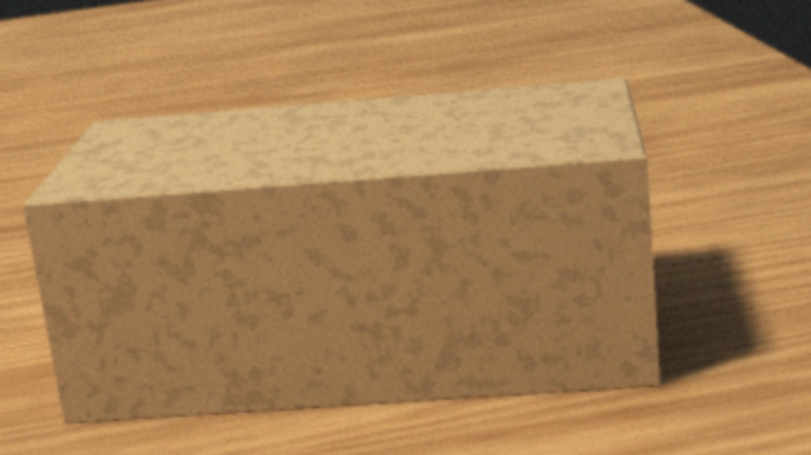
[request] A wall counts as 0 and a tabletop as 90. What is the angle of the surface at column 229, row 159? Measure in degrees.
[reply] 90 deg
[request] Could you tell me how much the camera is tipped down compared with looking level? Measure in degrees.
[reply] 20 deg
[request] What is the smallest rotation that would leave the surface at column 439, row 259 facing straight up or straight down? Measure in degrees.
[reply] 90 deg
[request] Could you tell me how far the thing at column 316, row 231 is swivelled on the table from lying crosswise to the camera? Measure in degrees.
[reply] 4 deg
